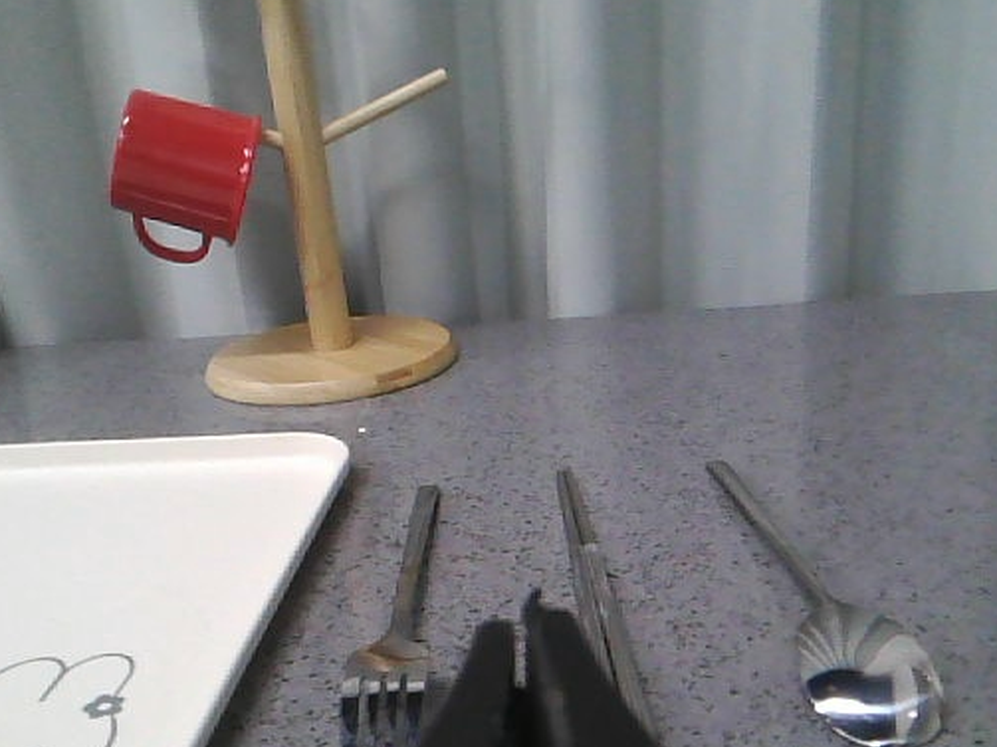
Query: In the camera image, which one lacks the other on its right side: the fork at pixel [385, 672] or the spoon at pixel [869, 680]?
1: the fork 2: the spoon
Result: 2
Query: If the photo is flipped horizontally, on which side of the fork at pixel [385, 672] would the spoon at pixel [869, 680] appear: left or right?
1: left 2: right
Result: 1
